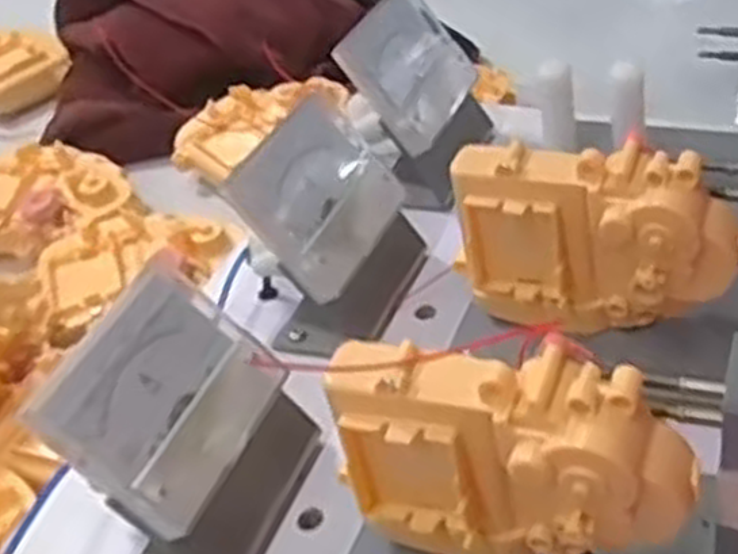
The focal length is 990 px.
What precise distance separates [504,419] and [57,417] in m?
0.123

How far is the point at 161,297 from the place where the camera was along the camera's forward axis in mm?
328

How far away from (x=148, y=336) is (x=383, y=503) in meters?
0.088

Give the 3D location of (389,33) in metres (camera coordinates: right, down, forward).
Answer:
(0.011, -0.106, 0.435)

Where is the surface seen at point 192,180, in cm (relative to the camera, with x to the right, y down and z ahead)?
(-9.6, -5.7, 61.8)

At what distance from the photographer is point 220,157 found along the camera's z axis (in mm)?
596

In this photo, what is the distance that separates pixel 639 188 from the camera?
0.310 metres

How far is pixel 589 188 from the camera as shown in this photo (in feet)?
1.038

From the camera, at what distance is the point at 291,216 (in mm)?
369

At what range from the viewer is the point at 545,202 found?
1.074 ft

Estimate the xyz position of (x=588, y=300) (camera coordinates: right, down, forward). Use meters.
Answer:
(0.080, 0.008, 0.350)

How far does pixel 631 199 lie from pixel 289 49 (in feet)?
1.224

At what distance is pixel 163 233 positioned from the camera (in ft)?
1.789

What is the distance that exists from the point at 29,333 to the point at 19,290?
2.0 centimetres

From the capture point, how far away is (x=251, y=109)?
0.617m

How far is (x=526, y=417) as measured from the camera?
0.248m
